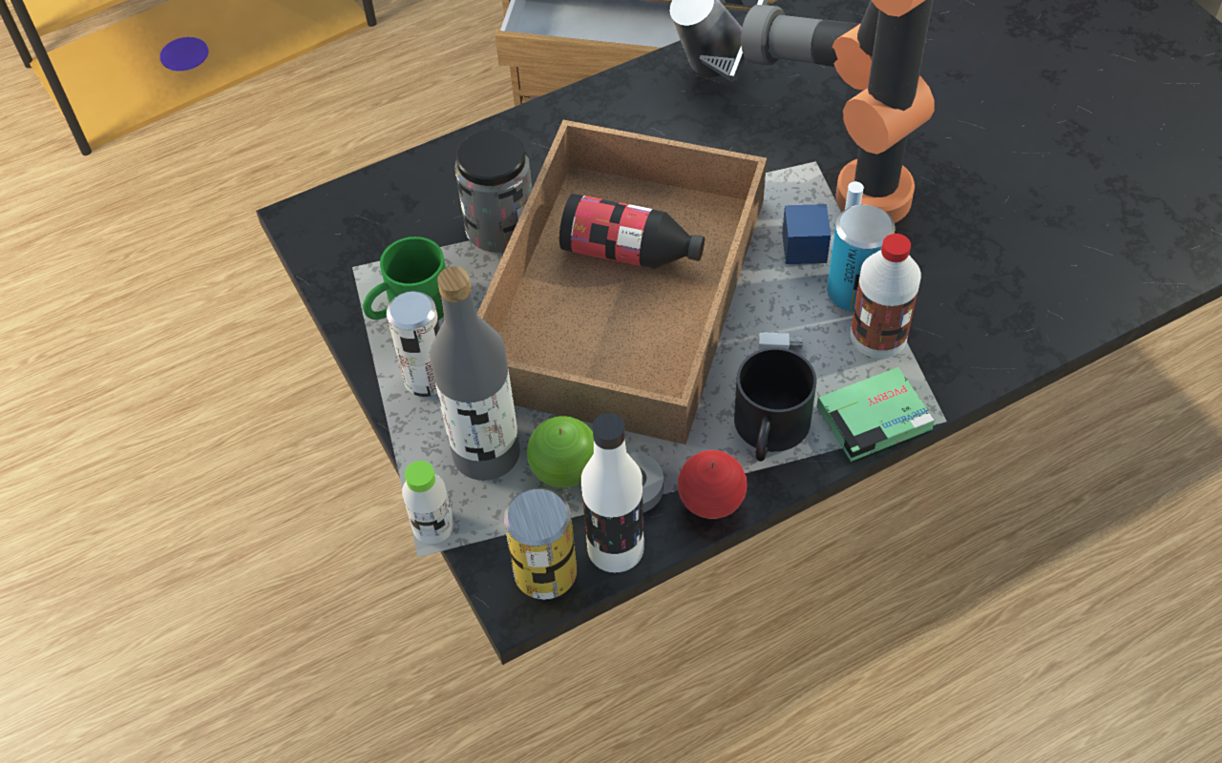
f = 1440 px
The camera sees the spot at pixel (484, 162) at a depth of 1.7 m.
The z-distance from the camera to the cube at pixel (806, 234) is 1.7 m.
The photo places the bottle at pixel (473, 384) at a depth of 1.4 m.
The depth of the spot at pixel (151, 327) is 2.6 m.
